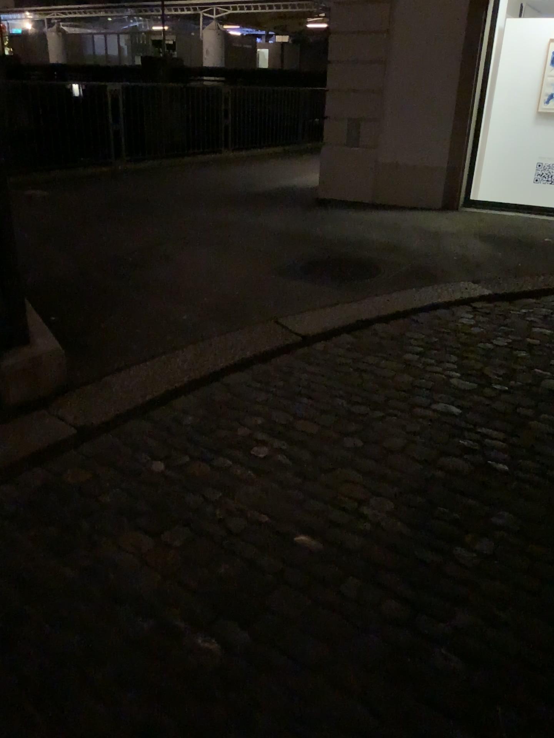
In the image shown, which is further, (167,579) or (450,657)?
(167,579)

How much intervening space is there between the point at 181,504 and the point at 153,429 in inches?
21.8

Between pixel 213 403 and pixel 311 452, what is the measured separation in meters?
0.61

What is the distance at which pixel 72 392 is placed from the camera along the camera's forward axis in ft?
9.23

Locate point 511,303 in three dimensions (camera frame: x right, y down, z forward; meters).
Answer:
(1.55, -0.39, 4.05)

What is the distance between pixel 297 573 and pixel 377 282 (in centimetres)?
289

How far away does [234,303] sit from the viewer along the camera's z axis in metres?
3.91

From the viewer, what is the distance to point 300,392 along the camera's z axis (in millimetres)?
2926

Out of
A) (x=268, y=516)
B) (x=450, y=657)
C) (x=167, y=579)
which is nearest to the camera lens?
(x=450, y=657)

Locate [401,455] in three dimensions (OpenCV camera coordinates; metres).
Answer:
(0.49, 0.37, 2.40)

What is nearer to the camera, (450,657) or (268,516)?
(450,657)

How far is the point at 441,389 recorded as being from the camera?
2.92 meters

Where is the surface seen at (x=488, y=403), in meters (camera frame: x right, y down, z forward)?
(0.96, 0.19, 2.78)

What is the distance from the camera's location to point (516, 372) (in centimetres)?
308

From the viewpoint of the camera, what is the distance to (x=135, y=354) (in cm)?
318

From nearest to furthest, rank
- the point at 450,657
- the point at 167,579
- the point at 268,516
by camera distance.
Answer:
the point at 450,657, the point at 167,579, the point at 268,516

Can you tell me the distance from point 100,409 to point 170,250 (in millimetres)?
2369

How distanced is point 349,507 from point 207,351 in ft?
4.71

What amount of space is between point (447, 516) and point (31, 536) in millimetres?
1369

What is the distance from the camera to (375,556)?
188 cm

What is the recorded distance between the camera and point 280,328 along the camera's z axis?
11.8ft

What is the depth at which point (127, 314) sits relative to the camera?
3633 mm
